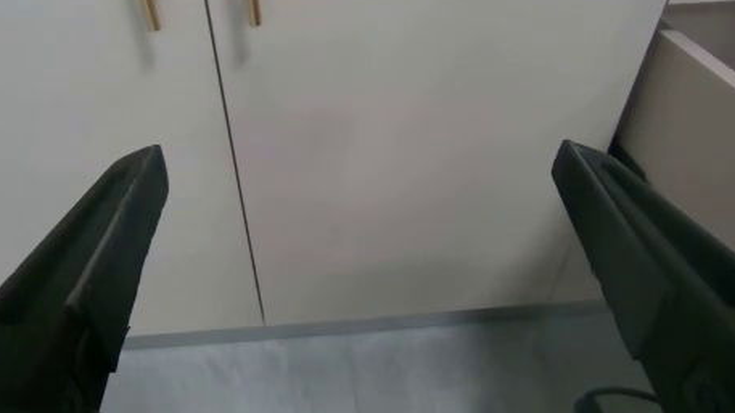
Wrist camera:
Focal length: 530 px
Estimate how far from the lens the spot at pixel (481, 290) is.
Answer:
Looking through the camera, the spot at pixel (481, 290) is about 0.741 metres away.
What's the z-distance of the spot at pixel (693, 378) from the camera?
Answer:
The scene depth at the spot at pixel (693, 378) is 0.087 metres.
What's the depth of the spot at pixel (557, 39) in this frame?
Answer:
The z-distance from the camera to the spot at pixel (557, 39) is 0.489 metres.
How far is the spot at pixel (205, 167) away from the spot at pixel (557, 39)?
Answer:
The spot at pixel (205, 167) and the spot at pixel (557, 39) are 0.357 metres apart.
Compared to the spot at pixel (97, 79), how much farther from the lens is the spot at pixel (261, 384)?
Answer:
The difference in camera distance, the spot at pixel (261, 384) minus the spot at pixel (97, 79), is 0.345 metres.
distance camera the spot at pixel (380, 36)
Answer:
The picture puts the spot at pixel (380, 36) at a depth of 0.456 metres.
